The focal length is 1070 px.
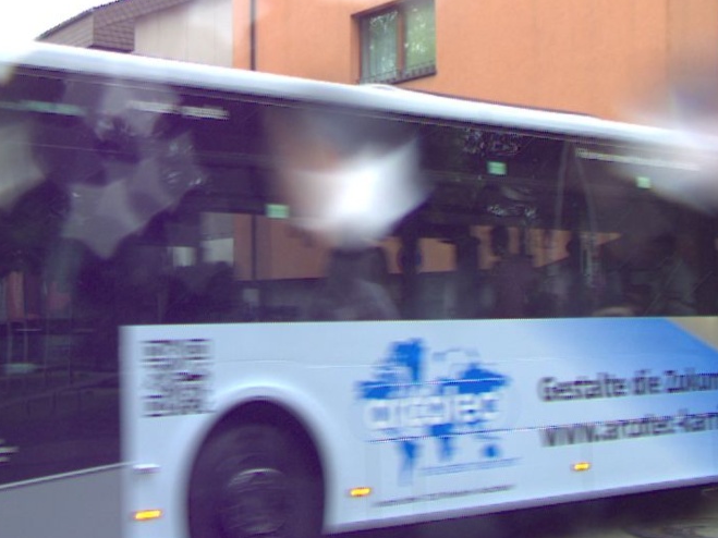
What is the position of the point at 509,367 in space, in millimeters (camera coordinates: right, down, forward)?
(976, 639, 7561)

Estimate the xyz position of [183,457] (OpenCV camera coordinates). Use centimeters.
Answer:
(-97, 99, 579)

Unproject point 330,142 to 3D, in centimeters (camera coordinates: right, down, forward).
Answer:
(-20, -76, 682)

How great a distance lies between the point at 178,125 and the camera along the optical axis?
5.96 meters

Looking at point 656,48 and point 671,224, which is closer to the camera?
point 671,224

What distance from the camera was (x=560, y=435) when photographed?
783 centimetres

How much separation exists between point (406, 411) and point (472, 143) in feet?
5.89

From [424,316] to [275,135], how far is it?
1.52 metres

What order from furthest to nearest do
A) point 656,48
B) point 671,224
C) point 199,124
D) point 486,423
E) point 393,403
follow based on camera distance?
point 656,48, point 671,224, point 486,423, point 393,403, point 199,124

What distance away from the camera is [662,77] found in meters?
18.4

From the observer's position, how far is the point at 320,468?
652cm

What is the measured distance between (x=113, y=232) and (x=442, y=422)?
2.53m

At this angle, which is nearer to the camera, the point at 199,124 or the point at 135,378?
the point at 135,378

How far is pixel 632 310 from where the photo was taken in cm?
849

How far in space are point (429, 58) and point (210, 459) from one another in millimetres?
16710

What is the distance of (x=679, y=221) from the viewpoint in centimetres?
1265

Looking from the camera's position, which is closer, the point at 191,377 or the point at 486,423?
the point at 191,377

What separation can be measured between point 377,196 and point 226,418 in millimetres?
1719

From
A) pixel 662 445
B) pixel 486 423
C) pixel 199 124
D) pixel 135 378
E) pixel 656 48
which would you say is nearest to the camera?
pixel 135 378

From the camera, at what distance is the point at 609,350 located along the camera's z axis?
819 cm

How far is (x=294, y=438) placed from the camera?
638cm

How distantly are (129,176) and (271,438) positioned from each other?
5.40 feet

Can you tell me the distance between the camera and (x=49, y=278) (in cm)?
574
